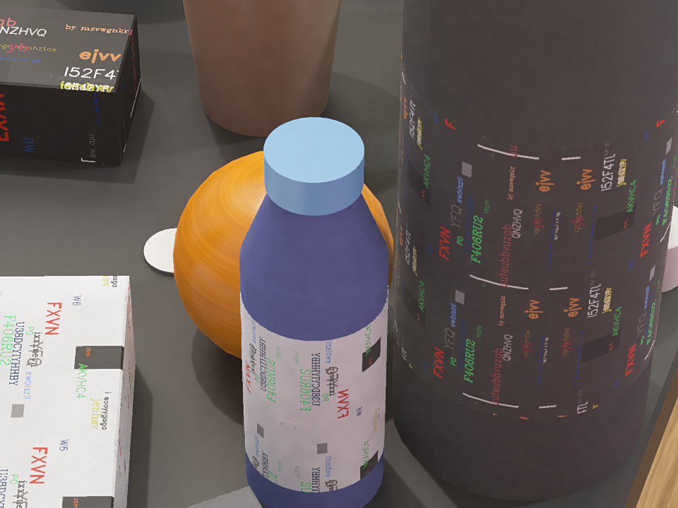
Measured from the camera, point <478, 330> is 75.5cm away.
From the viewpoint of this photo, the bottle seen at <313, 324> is 73.4cm away.
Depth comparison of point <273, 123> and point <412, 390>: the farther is point <273, 123>.
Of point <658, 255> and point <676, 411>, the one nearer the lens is point <658, 255>.
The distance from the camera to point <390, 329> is 86.3cm.
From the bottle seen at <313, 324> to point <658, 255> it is 11.3cm.
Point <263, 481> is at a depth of 79.4cm.
